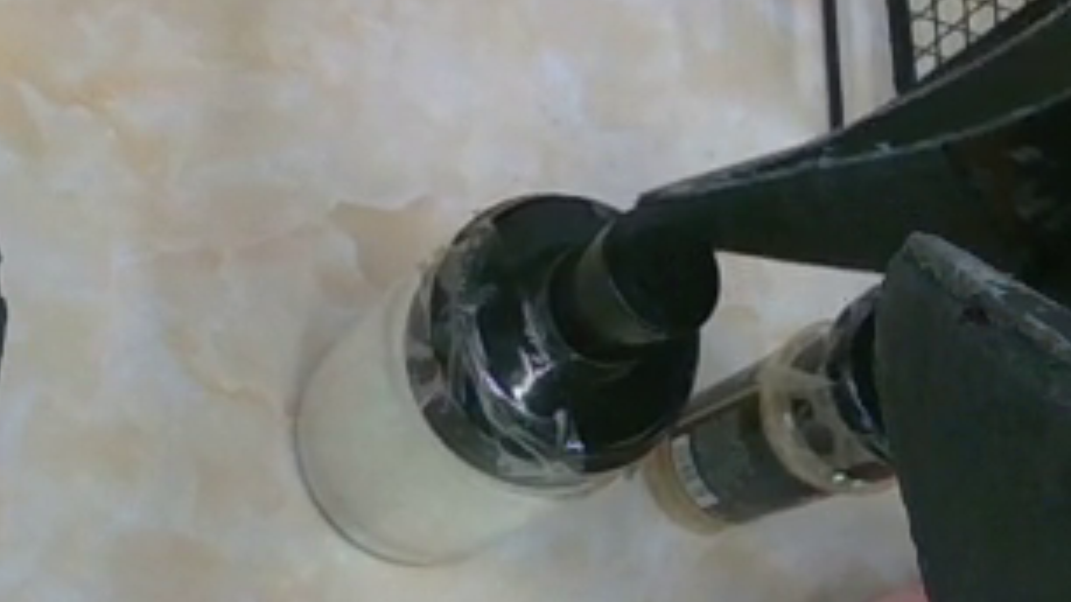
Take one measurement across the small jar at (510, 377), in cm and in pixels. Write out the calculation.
Real size ≈ 5.3 cm
Edge pixels: (420, 277), (602, 480)
Apparent size = √((602 - 420)² + (480 - 277)²) = 273 px
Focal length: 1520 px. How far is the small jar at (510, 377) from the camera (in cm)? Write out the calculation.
Distance from the camera = focal length · real size / apparent size = 1520 · 5.3 / 273 = 29.5 cm
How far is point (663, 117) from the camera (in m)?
0.467
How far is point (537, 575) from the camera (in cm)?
39.3
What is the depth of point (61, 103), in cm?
40.7
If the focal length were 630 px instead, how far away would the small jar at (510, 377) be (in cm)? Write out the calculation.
Distance from the camera = focal length · real size / apparent size = 630 · 5.3 / 273 = 12.2 cm
